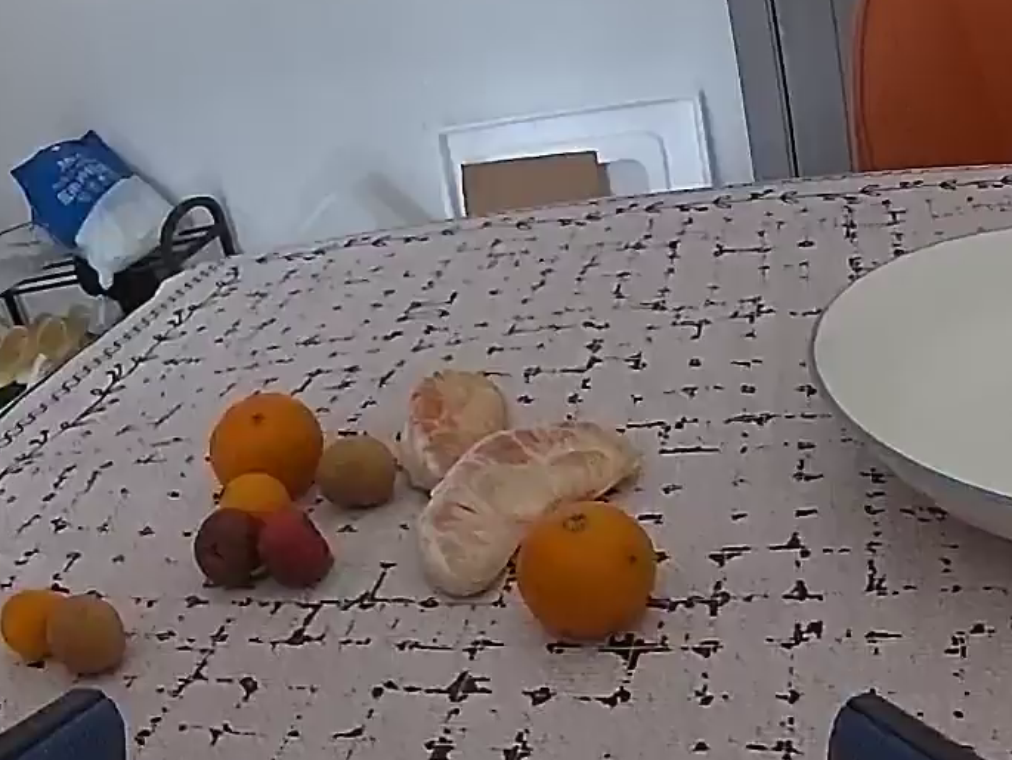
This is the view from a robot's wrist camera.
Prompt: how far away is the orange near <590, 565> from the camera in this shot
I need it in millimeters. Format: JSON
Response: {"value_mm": 290}

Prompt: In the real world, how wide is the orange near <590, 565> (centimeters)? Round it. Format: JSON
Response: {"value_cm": 4}

